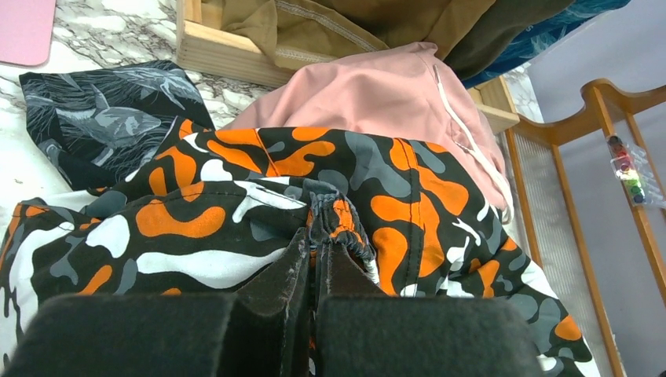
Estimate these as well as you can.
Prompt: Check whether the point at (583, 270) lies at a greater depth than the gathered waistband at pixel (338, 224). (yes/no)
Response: yes

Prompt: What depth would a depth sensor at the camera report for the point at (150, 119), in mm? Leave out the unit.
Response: 271

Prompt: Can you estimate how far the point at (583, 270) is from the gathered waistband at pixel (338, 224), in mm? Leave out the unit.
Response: 701

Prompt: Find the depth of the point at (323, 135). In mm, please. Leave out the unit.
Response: 182

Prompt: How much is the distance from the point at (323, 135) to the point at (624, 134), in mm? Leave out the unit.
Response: 678

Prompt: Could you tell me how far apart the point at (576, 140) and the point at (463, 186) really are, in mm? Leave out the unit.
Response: 719

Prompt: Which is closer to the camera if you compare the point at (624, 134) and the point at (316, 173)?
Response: point at (316, 173)

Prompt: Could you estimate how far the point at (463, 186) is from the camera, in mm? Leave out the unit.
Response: 214

